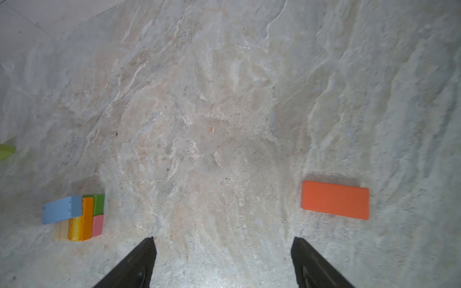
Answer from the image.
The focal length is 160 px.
Q: If a robot sorting these two by position mixed up its rule and ordered them left-to-right instead of right-to-left, which comes first, the green block located at <98, 211> or the orange block located at <335, 199>?
A: The green block.
Q: Turning the image 90 degrees counterclockwise, in which half would the orange block located at <335, 199> land, bottom or top?
A: Top.
Q: If the gripper's shell got scuffed by the green block located at <98, 211>, which side, left or right in the camera's view, would the scuff most likely be on?
A: Left.
Q: In a depth map from this camera where larger values mean farther, would the orange block located at <335, 199> have a smaller value than the green block located at <98, 211>?
A: Yes.
